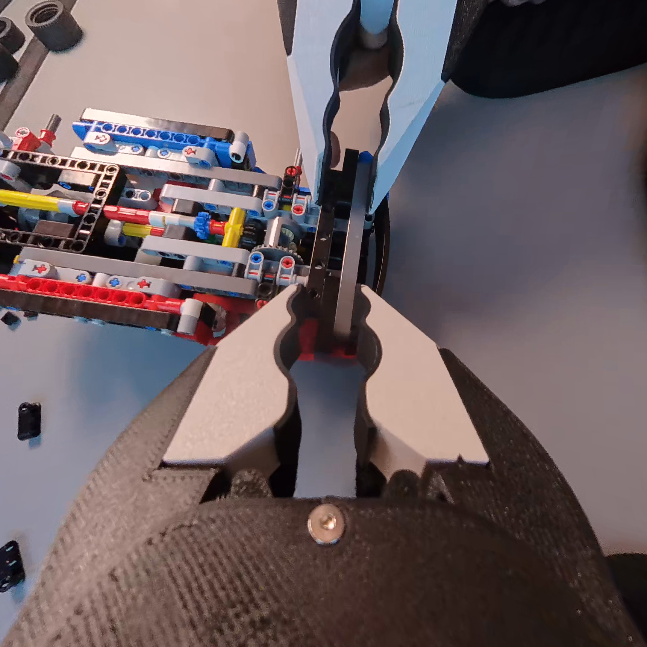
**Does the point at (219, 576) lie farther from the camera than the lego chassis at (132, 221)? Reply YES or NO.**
NO

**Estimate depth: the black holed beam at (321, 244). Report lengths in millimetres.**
153 mm

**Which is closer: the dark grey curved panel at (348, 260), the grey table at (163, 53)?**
the dark grey curved panel

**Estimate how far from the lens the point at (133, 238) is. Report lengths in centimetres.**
17.0 cm

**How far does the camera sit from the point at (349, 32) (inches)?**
5.4 in

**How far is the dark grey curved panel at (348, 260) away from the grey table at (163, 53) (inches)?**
13.3 in

